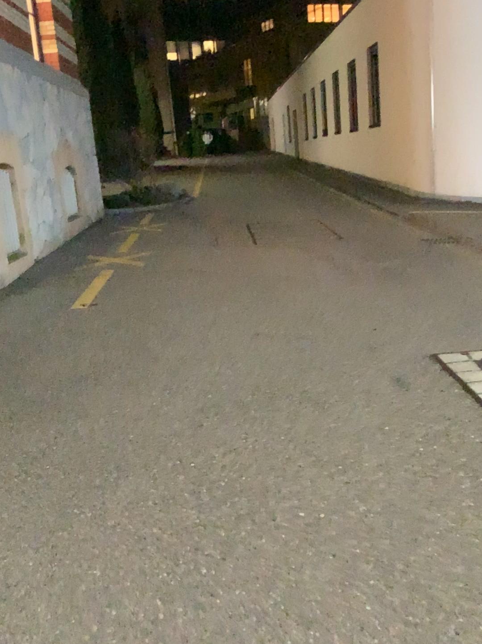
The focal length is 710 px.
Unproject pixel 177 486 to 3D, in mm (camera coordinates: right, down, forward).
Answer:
(-266, 696, 3034)

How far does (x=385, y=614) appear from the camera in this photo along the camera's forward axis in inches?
85.5

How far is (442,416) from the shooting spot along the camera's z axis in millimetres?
3520

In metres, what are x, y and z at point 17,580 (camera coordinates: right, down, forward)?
(-0.76, 0.88, 2.47)

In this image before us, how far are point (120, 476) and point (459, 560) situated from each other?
1475 millimetres

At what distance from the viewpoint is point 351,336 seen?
4.66 m

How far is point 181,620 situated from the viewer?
222 centimetres

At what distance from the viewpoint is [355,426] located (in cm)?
348

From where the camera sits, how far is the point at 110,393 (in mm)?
4121

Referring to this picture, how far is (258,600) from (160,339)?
285cm

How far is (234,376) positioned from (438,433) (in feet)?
4.34

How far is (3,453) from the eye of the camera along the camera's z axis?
3.46 m

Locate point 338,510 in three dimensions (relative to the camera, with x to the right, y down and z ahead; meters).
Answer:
(0.38, 0.73, 2.76)

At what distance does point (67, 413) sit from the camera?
12.8 ft

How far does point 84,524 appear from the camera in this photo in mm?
2789
